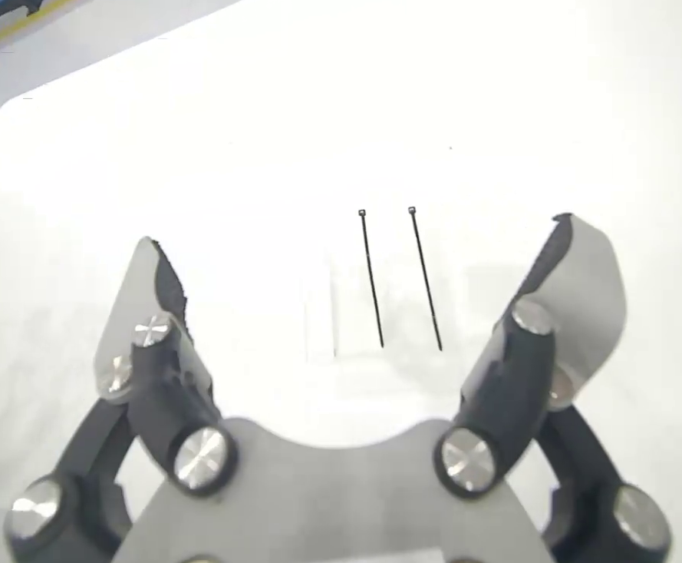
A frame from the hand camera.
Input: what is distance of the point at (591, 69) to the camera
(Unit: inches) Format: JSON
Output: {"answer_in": 9.0}
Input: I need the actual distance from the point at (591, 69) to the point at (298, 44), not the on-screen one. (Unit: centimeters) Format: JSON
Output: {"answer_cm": 28.7}
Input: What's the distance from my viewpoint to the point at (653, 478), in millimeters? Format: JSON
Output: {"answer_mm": 194}
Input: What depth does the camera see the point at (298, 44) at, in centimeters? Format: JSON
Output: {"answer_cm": 35.2}
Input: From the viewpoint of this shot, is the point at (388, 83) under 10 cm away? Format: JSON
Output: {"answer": false}
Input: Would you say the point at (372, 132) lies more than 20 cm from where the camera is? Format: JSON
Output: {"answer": true}
